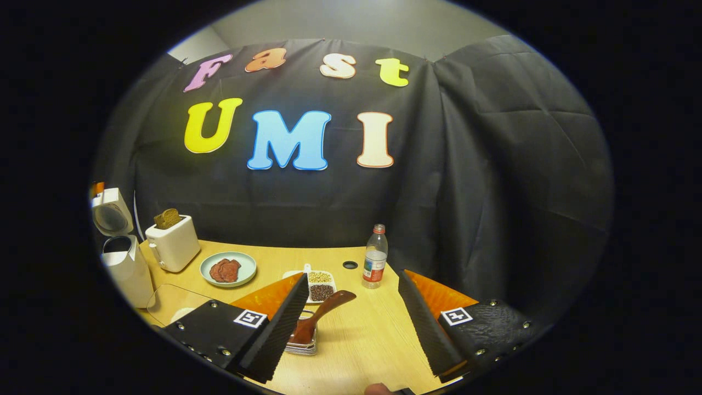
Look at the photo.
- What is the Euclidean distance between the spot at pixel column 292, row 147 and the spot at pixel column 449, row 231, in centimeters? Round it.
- around 76 cm
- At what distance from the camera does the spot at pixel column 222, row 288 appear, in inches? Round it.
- around 14 in
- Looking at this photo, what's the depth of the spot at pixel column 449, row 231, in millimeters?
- around 633 mm
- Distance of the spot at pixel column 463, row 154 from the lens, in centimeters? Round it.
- around 62 cm
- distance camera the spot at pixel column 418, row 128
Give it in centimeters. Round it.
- around 74 cm
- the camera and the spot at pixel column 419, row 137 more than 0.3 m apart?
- yes
